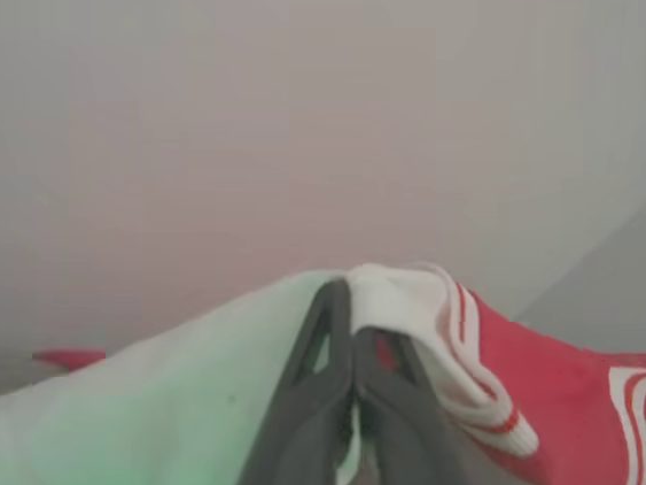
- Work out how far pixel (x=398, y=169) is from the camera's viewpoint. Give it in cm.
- ~43.0 cm.
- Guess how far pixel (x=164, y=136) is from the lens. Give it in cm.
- ~35.1 cm.
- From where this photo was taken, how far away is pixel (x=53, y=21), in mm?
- ~290 mm.
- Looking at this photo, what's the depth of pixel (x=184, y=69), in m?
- ~0.328 m.
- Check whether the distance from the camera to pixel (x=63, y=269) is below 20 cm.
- No.
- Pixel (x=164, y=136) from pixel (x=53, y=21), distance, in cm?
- ~8.6 cm.
